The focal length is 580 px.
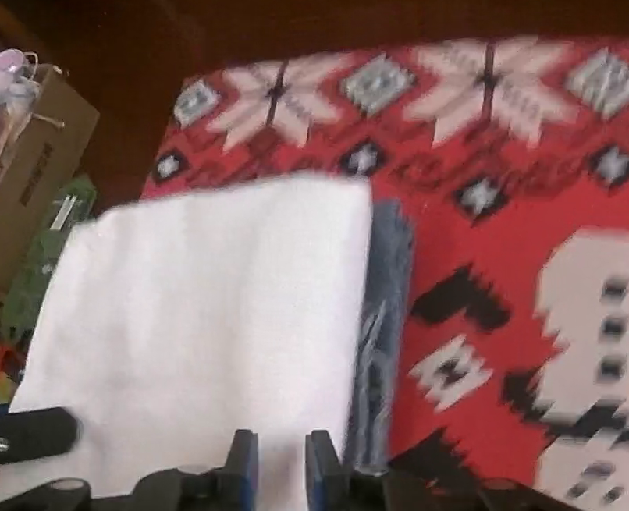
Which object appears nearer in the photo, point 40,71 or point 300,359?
point 300,359

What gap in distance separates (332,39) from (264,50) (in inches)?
6.30

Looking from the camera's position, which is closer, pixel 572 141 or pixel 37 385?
pixel 37 385

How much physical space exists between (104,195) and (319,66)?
34.90 inches

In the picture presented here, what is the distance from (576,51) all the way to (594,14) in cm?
80.9

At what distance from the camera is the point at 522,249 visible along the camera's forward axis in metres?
0.25

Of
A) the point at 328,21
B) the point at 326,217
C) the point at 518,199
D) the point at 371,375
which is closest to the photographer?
the point at 326,217

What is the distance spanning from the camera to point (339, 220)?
177mm

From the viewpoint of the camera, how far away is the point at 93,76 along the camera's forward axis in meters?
1.43

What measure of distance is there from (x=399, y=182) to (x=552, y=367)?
4.82 inches

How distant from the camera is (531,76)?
0.29 meters

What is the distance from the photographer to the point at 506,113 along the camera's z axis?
0.29m

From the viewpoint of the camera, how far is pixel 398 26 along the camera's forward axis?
108.9 cm

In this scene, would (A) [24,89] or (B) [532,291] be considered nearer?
(B) [532,291]

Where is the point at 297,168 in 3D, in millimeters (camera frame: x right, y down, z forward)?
(-9, -49, 325)

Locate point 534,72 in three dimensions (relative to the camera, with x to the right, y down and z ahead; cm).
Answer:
(12.2, -10.3, 29.4)

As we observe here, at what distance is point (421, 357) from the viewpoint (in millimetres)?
251

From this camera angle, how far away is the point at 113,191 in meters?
1.14

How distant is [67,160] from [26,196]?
5.00 inches

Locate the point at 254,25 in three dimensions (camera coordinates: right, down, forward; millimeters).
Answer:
(-131, -535, 1265)

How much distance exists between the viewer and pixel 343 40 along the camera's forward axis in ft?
3.71

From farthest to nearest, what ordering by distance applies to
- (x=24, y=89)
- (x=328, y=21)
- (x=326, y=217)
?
(x=328, y=21) > (x=24, y=89) > (x=326, y=217)

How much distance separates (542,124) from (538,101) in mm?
16
